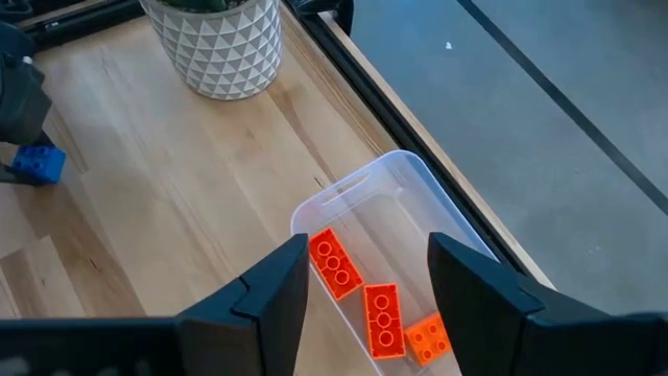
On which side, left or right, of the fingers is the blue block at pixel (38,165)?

left

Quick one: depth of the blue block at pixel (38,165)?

about 0.315 m

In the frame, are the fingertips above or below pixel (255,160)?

below

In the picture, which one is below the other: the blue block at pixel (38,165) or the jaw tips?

the jaw tips

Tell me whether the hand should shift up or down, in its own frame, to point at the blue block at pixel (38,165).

down

